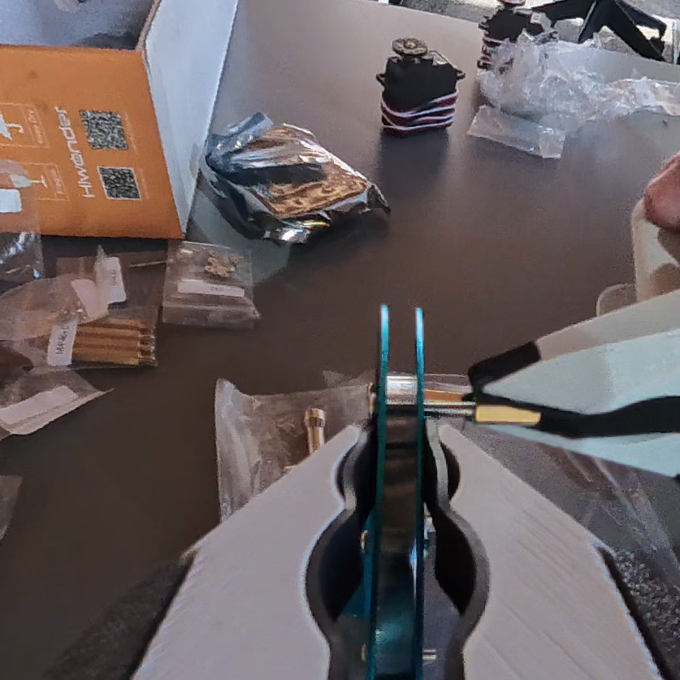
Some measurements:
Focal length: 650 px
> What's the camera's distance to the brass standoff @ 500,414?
It's 5.7 in away.
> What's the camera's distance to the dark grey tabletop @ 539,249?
It's 14.8 in away.
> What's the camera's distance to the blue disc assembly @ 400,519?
It's 4.9 in away.
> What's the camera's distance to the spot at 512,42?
It's 19.0 in away.
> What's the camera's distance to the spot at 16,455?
It's 10.5 in away.
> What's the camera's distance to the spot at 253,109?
It's 18.5 in away.
